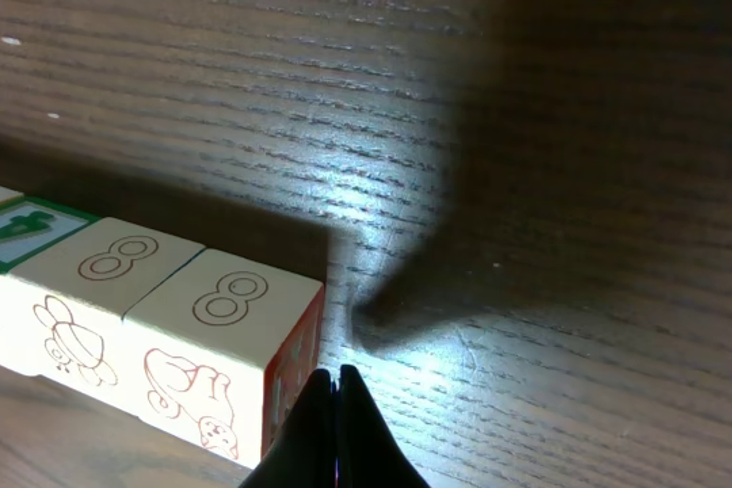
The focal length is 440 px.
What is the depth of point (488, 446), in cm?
10.2
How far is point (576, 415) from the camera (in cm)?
9.0
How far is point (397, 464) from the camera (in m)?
0.06
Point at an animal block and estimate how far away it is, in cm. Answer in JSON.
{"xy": [217, 354], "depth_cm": 7.8}
